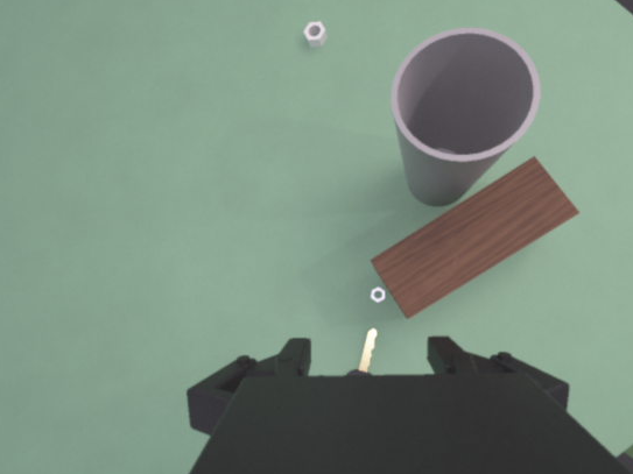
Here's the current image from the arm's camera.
Checking alignment with the nut @ (374, 298): does the arm go left or right? right
Checking alignment with the nut @ (313, 30): does the arm go left or right? left
Checking alignment with the cup @ (461, 110): does the arm go left or right? right
Checking alignment with the block @ (473, 237): does the arm go left or right? right
Checking alignment with the surface at (55, 284): does the arm go left or right? left
Checking alignment with the surface at (486, 330): does the arm go left or right? right
Hey, is the surface at (598, 184) within 4 inches of your fingertips right now? no
how far forward along the gripper's axis is the nut @ (374, 298) relative to the finger tips
Answer in inches. Roughly is fine. 4 inches
